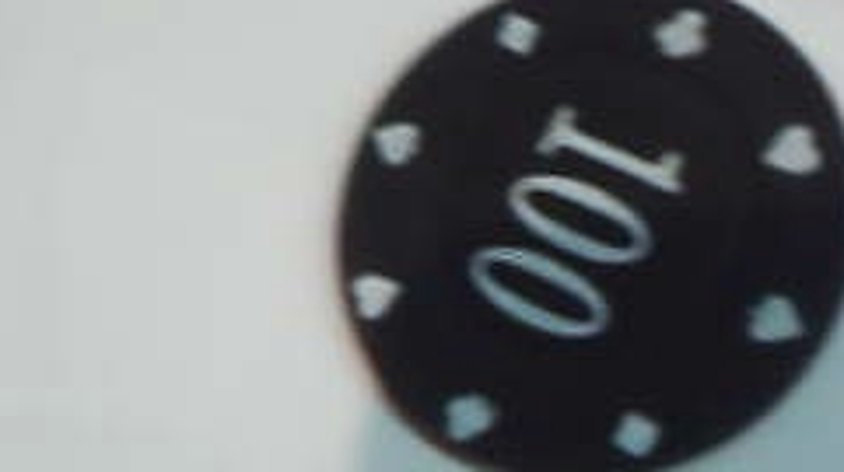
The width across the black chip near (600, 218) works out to 3.8 centimeters.
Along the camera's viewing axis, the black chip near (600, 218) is 11.8 centimeters out.
